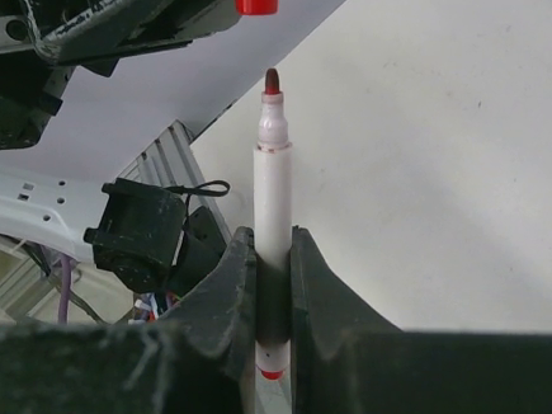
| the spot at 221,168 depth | 623mm |
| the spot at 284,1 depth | 700mm |
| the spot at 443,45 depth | 502mm |
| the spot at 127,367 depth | 33mm |
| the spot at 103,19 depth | 120mm |
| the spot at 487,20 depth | 482mm |
